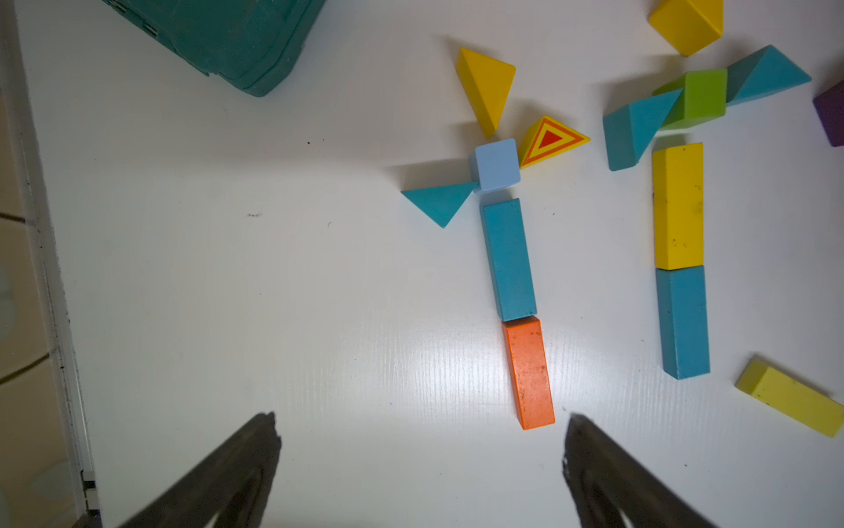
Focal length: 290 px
Is the teal case at (220, 37) right of the gripper or left of it?
Answer: left
What depth would a depth sensor at the camera report for the teal case at (220, 37)?
Answer: around 17.6 cm
